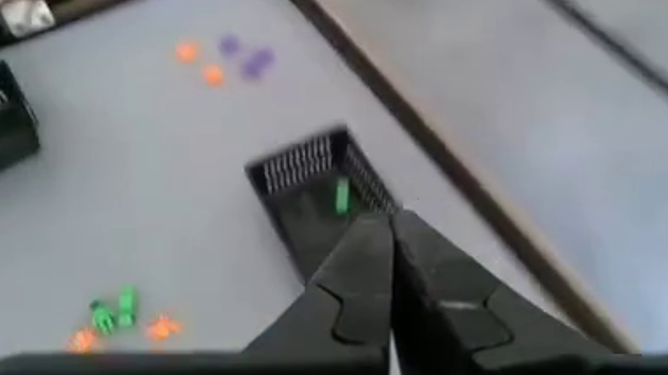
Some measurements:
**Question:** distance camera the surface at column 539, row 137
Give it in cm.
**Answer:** Approx. 173.7 centimetres.

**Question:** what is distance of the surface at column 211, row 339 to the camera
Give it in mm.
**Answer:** Approx. 518 millimetres.

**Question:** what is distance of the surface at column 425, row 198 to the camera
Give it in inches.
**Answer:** Approx. 23.5 inches.

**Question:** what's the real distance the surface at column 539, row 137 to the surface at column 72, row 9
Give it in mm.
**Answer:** Approx. 1407 millimetres.

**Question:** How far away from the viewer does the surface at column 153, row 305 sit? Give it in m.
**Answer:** Approx. 0.532 metres.

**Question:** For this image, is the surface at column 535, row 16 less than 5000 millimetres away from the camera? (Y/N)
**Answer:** Y.

